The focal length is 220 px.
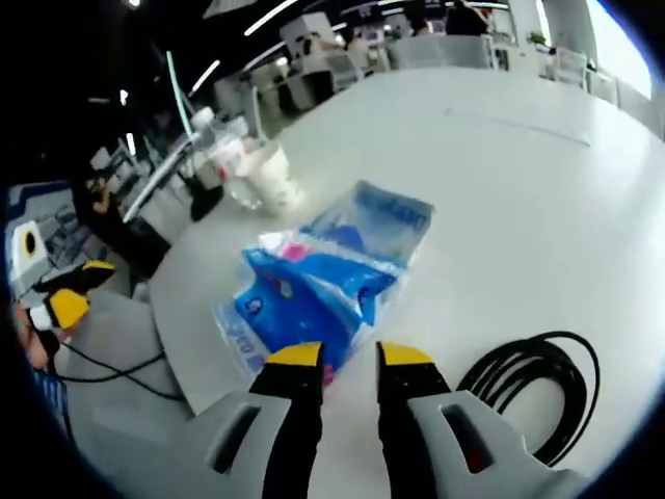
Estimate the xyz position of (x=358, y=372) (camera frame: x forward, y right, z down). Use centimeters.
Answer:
(13.5, 1.2, 9.0)

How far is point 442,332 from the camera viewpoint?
132 mm

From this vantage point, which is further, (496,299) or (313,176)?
(313,176)

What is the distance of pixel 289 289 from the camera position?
16.1 cm

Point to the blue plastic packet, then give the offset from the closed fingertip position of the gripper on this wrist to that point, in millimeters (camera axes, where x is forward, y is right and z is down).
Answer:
(322,276), offset (20, -25, -34)

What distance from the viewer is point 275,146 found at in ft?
0.81

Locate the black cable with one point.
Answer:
(535, 390)

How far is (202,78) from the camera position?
2.76 meters

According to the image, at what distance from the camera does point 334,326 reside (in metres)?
0.14

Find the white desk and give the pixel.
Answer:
(540, 187)

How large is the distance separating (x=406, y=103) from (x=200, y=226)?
51.9cm

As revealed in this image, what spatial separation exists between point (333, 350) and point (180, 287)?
0.970 ft

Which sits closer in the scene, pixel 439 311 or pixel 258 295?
pixel 439 311

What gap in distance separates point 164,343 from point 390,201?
0.36 m

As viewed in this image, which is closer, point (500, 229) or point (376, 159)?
point (500, 229)

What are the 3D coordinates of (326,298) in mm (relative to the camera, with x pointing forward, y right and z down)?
(138, -10, 35)

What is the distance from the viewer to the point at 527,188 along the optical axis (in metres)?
0.17

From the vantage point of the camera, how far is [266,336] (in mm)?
160

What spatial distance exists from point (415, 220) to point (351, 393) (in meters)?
0.14

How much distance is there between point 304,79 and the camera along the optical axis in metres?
2.75
